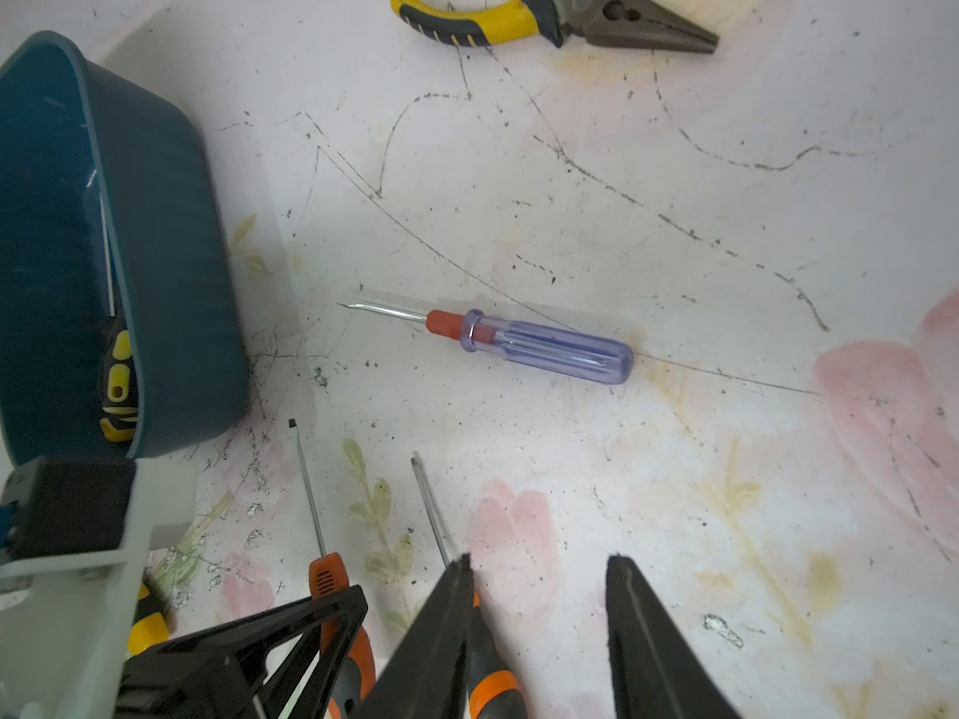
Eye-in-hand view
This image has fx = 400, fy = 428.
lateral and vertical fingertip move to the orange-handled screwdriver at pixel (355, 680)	left 0.095 m; down 0.149 m
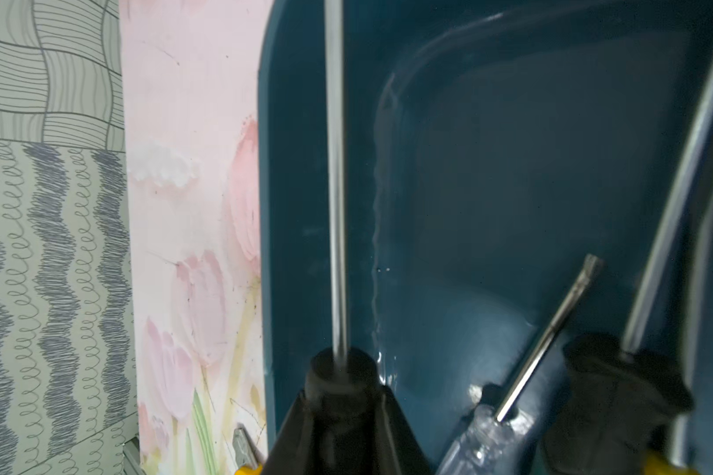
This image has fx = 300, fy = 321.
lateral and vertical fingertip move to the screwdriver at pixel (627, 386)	right 0.079 m; up 0.016 m
